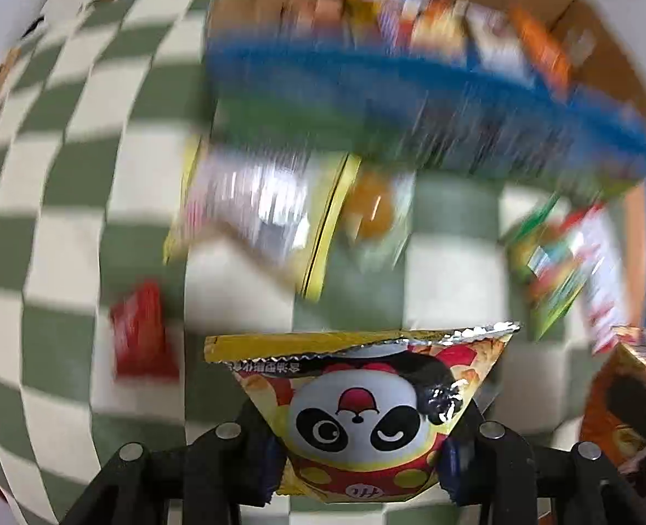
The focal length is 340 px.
Would you say the surface at <312, 425> or the surface at <169, 420> is farther from the camera?
Answer: the surface at <169, 420>
Would you say the surface at <272, 459> or the surface at <83, 301> is farther from the camera?
Answer: the surface at <83, 301>
Depth to the surface at <154, 164>, please.
Answer: 24.2cm
What depth does the camera see the surface at <429, 506> at?
Answer: 21.1cm
Compute the depth of the surface at <96, 276> in camera coordinates.
Answer: 22.6cm
